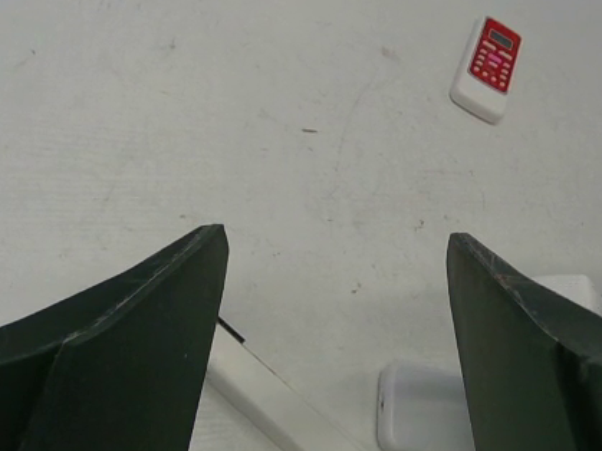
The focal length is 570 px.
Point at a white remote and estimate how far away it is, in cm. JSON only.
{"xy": [479, 91], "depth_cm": 51.6}
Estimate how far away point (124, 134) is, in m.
0.380
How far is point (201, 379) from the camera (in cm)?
13.0
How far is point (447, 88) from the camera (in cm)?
52.6
